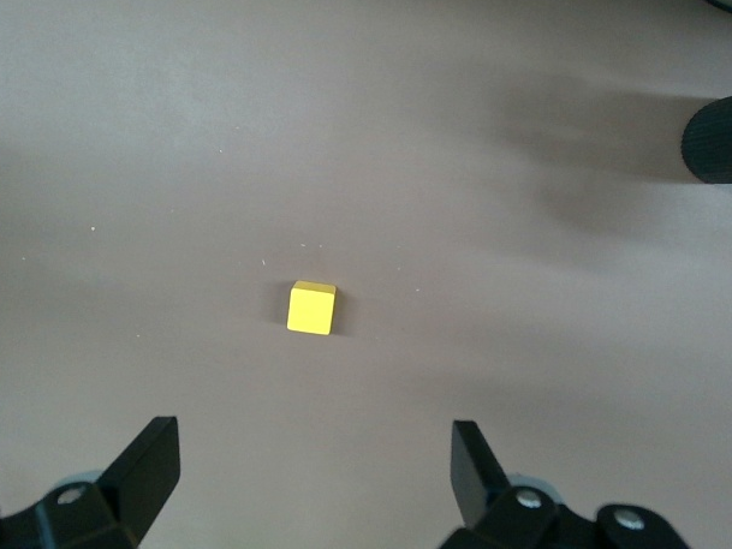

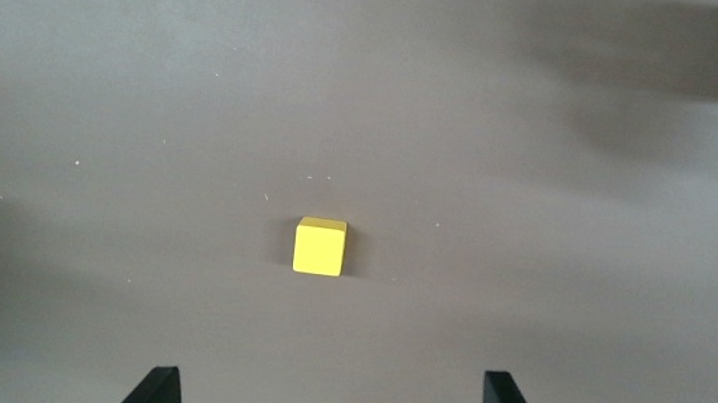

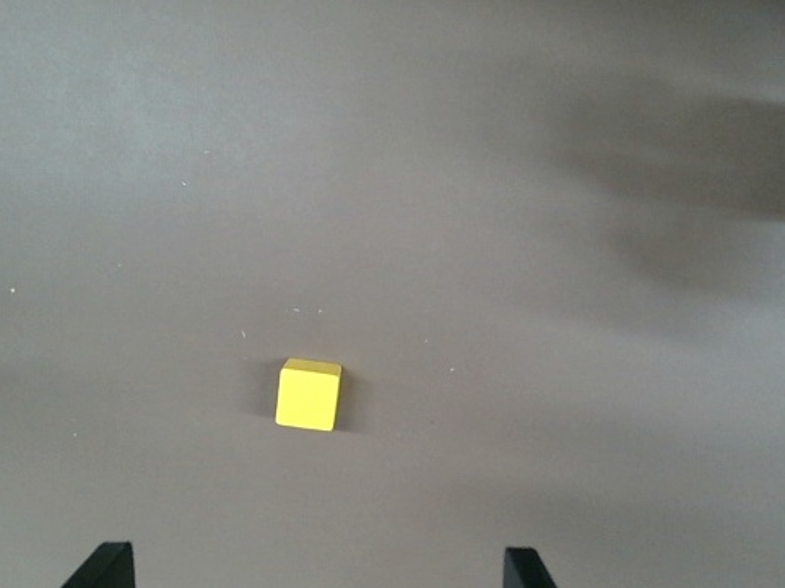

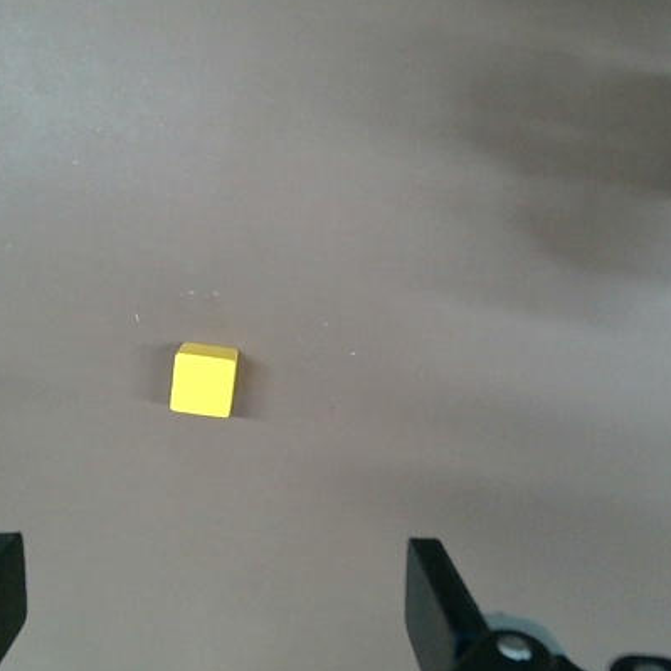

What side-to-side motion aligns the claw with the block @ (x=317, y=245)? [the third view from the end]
left by 4.1 centimetres
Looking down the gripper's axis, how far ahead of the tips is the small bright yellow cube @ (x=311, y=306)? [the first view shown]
37.1 centimetres
